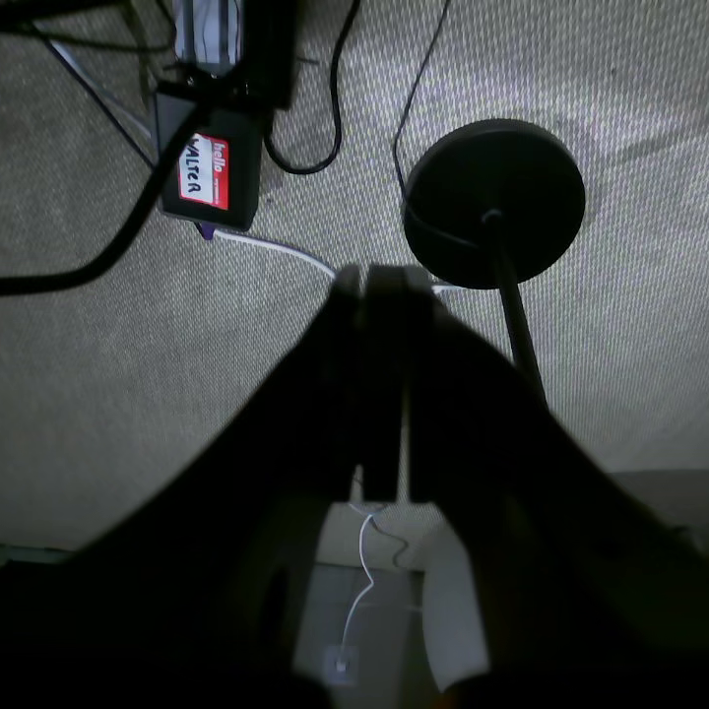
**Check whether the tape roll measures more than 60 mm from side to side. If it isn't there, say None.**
None

